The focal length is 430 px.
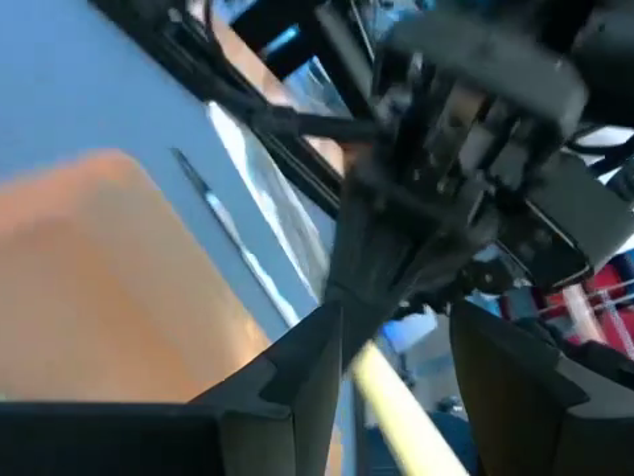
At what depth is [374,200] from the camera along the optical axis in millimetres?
166

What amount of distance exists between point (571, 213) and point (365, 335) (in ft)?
0.319

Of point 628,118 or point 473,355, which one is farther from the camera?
point 628,118

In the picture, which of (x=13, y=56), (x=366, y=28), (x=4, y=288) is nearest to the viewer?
(x=4, y=288)

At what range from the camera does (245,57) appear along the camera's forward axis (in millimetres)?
566

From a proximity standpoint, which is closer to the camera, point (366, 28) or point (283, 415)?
point (283, 415)

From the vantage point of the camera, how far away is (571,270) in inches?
7.02

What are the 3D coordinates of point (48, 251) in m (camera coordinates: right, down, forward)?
(-0.162, 0.009, 0.272)

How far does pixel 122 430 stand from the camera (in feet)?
0.121

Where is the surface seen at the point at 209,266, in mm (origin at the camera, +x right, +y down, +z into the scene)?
(-69, 19, 286)

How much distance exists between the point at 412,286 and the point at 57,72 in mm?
315

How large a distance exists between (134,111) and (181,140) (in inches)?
1.88

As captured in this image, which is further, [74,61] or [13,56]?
[74,61]

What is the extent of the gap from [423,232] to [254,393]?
0.382ft

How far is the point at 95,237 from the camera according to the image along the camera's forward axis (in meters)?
0.294

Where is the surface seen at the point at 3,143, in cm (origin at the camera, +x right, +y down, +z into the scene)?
(-19.2, -5.8, 28.0)

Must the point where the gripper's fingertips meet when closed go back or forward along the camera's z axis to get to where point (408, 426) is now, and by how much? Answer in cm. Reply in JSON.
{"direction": "forward", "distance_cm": 5.5}

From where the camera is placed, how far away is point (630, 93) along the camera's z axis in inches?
6.64

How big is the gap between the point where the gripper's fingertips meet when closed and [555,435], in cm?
5.4

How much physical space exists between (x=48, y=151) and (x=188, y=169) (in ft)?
0.391

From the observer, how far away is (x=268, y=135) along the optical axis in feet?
1.696

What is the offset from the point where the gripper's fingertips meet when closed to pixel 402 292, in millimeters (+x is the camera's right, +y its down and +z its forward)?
(14, 2, 62)

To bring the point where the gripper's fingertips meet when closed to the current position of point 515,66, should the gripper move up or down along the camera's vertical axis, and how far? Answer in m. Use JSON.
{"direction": "up", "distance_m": 0.064}

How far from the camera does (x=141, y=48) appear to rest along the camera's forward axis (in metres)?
0.419

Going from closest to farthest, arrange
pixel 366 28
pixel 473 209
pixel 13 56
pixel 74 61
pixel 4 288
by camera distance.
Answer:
1. pixel 473 209
2. pixel 4 288
3. pixel 13 56
4. pixel 74 61
5. pixel 366 28

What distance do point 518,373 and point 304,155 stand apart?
1.719 feet

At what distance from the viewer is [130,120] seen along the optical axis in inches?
14.61
